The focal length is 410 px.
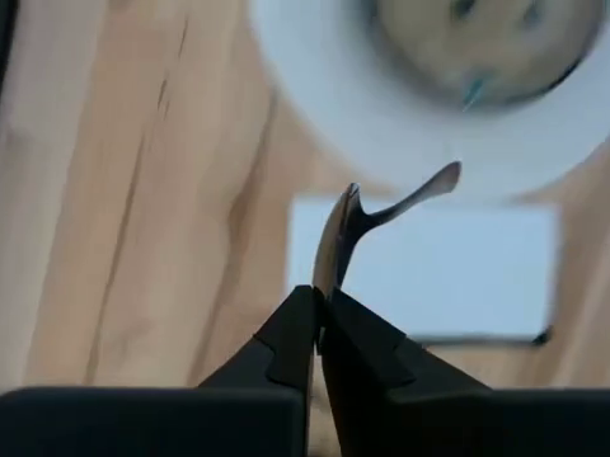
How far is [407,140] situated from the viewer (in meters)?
0.336

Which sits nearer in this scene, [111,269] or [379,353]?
[379,353]

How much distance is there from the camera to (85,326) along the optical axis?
0.299 metres

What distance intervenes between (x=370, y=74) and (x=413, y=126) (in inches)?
2.13

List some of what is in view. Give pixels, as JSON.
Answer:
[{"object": "spoon", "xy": [350, 229]}]

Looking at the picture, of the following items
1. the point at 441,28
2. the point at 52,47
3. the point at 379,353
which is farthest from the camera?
the point at 441,28

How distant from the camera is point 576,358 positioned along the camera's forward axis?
1.329 ft

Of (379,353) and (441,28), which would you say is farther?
(441,28)

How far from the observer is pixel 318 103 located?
1.036 feet

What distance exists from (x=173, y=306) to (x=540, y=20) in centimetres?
36.9

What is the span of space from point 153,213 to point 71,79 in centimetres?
10.8

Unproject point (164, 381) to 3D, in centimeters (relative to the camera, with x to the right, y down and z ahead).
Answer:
(-11.1, 12.1, 31.8)

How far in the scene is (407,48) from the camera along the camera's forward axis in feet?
1.006

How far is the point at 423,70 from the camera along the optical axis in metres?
0.311

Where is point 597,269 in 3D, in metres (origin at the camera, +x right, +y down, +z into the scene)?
(0.274, 0.039, 0.397)

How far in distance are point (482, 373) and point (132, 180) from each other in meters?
0.344

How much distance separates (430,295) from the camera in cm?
35.5

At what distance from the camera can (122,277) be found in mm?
301
